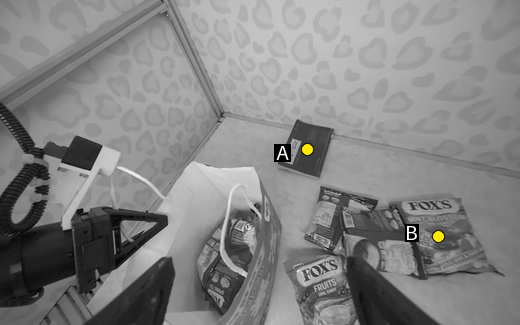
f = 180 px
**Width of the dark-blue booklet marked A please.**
Roughly 5.0 inches.

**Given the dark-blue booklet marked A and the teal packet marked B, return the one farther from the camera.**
The dark-blue booklet is the more distant one.

